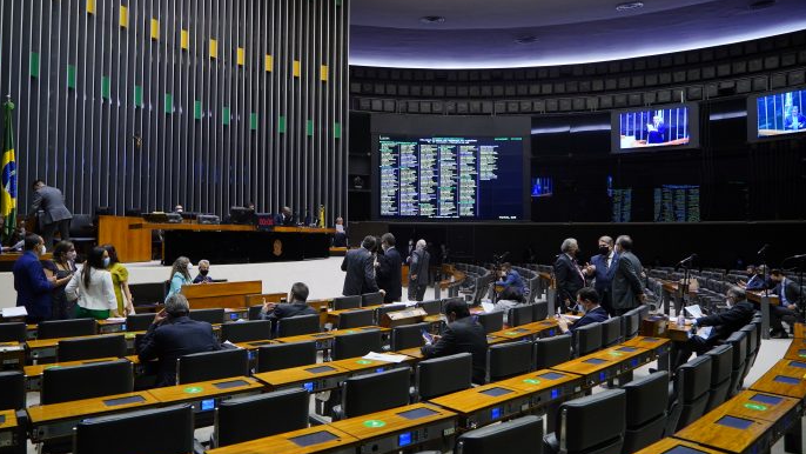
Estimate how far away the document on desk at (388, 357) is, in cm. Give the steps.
Endpoints: (363, 356), (408, 359)
Real size: about 29.8 cm
Size in the image = sqrt((408 - 363)^2 + (359 - 356)^2) = 45 px
Focal length: about 610 px
Distance = focal length * real size / size in the image = 610 * 29.8 / 45 = 404.0 cm
